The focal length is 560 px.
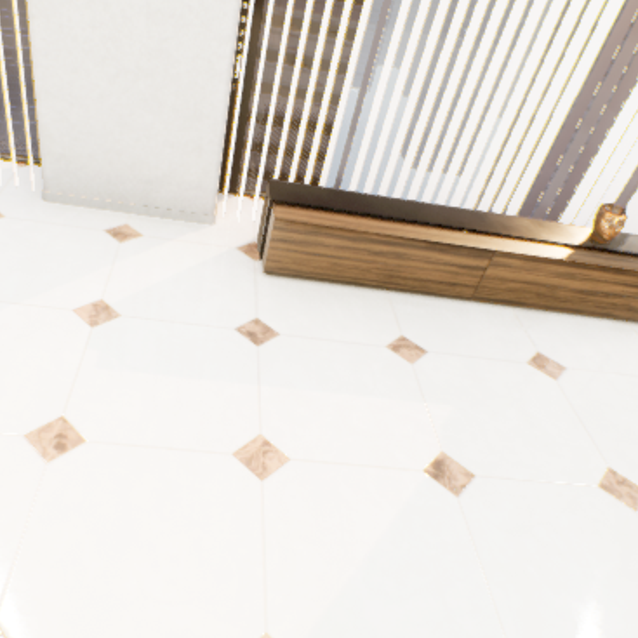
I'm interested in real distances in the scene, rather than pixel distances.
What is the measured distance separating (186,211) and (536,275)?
6.65 feet

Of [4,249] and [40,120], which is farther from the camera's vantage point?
[40,120]

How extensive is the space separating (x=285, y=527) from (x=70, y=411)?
0.92 m

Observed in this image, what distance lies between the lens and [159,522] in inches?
68.4

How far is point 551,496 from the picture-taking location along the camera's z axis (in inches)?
89.0

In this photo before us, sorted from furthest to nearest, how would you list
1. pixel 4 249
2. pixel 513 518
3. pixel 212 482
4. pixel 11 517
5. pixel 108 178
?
1. pixel 108 178
2. pixel 4 249
3. pixel 513 518
4. pixel 212 482
5. pixel 11 517

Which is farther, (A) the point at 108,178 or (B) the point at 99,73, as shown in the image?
(A) the point at 108,178

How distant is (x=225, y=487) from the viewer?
75.1 inches

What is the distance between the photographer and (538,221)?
3.51 m

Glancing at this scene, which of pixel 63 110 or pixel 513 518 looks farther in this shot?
pixel 63 110

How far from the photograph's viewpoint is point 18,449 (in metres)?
1.81

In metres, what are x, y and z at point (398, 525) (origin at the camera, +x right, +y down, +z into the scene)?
(0.27, 0.73, 1.97)

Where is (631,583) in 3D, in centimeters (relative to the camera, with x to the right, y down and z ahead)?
(108, 93, 202)

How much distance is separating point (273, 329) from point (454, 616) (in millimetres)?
1443

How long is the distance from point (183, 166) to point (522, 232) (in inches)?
77.1

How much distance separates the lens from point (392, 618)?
1690mm

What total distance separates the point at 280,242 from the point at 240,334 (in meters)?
0.60

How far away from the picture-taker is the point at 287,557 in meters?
1.76

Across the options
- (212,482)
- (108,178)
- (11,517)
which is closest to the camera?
(11,517)

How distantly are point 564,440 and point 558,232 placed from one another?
4.63 feet

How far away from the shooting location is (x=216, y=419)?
2144mm

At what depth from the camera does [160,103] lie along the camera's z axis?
292 centimetres

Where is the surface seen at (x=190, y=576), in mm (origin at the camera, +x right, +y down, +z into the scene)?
(-396, 787, 1623)
